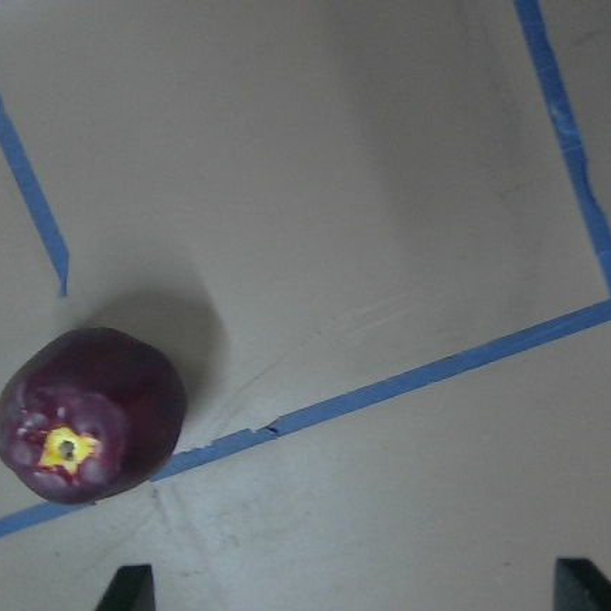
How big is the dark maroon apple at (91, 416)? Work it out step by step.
Physical size ≈ 7.9 cm
Edges: (25, 483), (157, 351)
Size in pixels = √((157 - 25)² + (483 - 351)²) = 187 px
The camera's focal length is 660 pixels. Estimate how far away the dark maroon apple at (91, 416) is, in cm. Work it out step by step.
Distance = focal length · physical size / size in pixels = 660 · 7.9 / 187 = 27.9 cm
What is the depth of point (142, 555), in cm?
34.7
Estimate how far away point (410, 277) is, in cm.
31.0
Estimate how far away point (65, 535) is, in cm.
34.8
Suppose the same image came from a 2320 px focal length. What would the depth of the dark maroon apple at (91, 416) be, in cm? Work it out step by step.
Distance = focal length · physical size / size in pixels = 2320 · 7.9 / 187 = 98.0 cm
